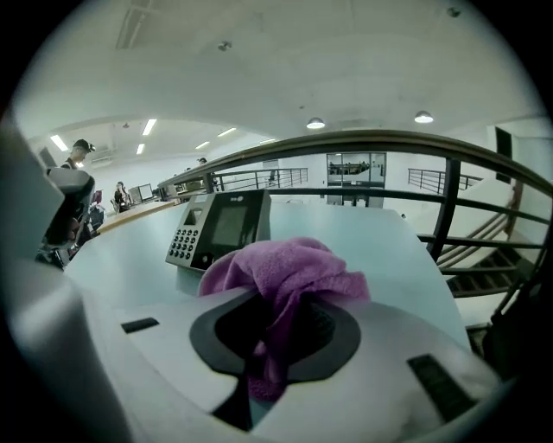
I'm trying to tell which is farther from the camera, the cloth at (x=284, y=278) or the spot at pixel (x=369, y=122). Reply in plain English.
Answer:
The spot at pixel (x=369, y=122).
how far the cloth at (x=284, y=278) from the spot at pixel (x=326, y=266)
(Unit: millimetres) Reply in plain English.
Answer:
Somewhere around 30 millimetres.
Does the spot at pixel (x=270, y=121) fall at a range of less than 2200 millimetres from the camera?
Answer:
nope
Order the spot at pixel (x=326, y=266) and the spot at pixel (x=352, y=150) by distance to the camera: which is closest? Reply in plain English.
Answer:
Going with the spot at pixel (x=326, y=266).
